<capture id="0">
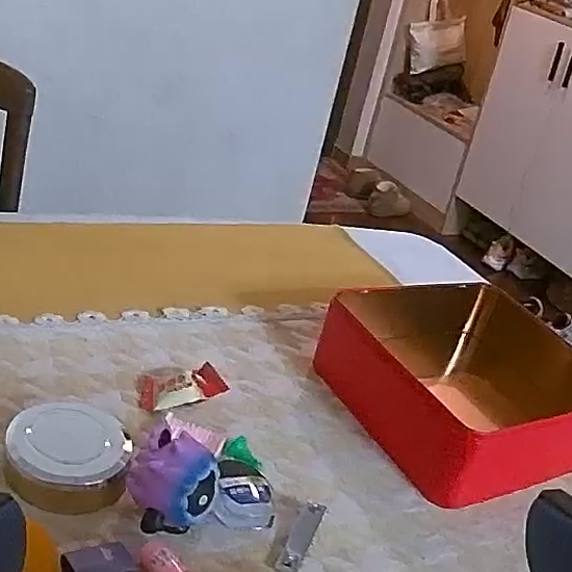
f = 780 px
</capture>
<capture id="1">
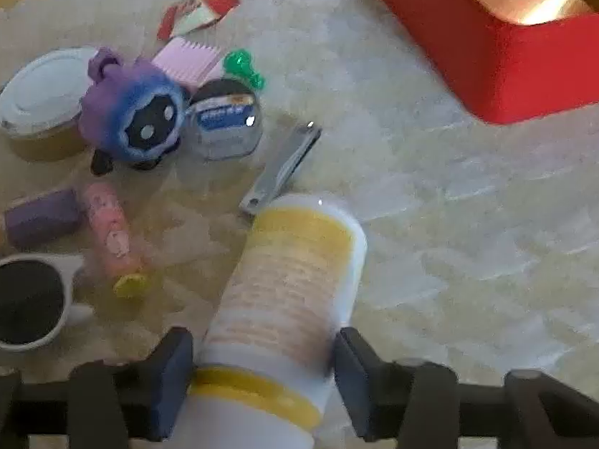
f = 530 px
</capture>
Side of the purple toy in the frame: left.
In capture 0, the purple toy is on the left.
